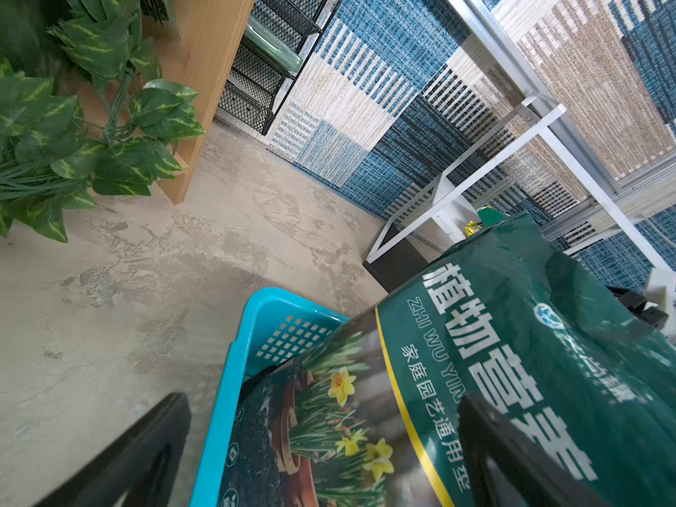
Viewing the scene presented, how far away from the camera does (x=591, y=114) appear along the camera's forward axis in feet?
1.977

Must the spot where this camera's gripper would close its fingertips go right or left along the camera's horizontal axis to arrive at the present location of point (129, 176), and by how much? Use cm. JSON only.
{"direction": "left", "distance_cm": 14.9}

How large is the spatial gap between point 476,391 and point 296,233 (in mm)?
383

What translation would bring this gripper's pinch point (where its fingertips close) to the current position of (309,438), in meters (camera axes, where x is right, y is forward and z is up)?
(-0.018, 0.118, -0.081)

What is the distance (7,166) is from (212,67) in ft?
0.562

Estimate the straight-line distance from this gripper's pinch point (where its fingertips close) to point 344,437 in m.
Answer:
0.133

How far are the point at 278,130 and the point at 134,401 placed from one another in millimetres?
496

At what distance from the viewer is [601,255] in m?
0.818

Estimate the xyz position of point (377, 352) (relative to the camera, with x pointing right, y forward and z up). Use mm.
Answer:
(30, 229, -74)

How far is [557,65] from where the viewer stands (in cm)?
52.7

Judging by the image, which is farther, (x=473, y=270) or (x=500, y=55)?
(x=500, y=55)

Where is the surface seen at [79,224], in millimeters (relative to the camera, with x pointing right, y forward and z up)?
(-283, 298, 29)

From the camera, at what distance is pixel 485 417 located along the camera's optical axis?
8.3 centimetres

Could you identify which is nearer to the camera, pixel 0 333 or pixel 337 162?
pixel 0 333

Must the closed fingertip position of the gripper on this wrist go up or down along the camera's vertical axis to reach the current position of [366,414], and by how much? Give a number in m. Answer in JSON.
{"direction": "down", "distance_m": 0.060}

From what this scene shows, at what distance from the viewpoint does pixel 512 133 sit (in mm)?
611

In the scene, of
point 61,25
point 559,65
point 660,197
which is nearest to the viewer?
point 61,25

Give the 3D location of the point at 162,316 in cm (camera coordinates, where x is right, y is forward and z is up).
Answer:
(-19.2, 30.4, -6.4)

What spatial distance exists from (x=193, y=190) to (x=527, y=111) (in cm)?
62.3

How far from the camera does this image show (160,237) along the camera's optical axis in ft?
1.142

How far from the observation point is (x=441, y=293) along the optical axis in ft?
0.764

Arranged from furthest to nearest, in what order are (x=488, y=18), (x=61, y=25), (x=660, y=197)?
(x=660, y=197) > (x=488, y=18) > (x=61, y=25)

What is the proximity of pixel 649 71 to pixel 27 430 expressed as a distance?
3.215 feet

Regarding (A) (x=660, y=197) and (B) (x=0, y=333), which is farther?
(A) (x=660, y=197)

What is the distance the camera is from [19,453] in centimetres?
19.8

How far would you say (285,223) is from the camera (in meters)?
0.509

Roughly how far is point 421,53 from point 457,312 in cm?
46.7
